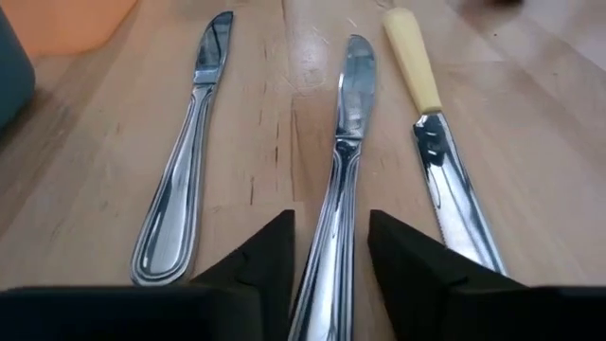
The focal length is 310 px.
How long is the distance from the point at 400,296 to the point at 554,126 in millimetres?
114

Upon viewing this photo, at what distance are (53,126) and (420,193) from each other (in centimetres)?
16.5

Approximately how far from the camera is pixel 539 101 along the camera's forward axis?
0.468 feet

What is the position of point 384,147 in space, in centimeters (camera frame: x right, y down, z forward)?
(3.4, -1.1, 13.0)

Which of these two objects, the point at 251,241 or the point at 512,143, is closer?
the point at 251,241

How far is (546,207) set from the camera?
0.367ft

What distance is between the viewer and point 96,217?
113 millimetres

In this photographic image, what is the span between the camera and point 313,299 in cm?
8.9

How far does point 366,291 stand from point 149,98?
135 mm

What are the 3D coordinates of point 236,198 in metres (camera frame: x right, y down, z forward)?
(-0.027, 0.010, 0.118)

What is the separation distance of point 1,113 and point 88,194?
6.0 centimetres

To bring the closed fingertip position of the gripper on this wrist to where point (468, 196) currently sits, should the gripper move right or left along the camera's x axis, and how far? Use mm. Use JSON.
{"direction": "right", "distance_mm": 51}

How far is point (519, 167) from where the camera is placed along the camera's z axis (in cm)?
12.2

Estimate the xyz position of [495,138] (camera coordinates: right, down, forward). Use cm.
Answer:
(8.2, -1.5, 13.1)

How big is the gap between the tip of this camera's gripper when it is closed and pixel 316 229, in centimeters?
0.8

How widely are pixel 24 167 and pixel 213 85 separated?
86 mm

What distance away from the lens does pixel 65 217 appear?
0.11 m

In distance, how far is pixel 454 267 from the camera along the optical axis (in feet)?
0.21

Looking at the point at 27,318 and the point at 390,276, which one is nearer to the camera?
the point at 27,318

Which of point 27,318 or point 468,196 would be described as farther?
point 468,196

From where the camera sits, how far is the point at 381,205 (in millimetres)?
114

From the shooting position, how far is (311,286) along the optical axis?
9.1 cm

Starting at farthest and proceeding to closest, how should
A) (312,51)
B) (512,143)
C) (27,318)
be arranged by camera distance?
(312,51) → (512,143) → (27,318)

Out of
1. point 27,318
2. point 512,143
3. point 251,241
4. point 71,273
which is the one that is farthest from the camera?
point 512,143

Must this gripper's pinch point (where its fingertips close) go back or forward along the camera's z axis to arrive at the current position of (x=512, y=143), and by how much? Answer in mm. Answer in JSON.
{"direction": "forward", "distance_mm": 19}

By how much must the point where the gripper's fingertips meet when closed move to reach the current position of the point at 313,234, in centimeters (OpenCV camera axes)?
(-0.7, 0.2, -0.4)
